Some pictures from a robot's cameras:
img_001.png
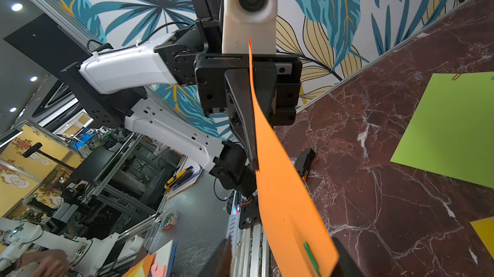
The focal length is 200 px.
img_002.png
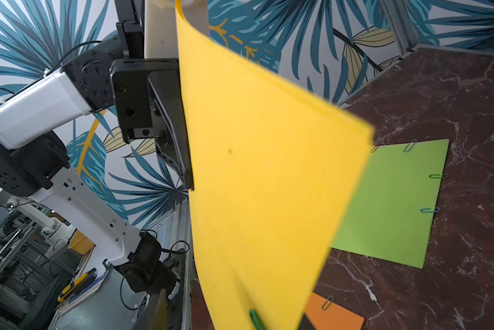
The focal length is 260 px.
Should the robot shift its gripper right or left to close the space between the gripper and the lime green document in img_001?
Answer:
right
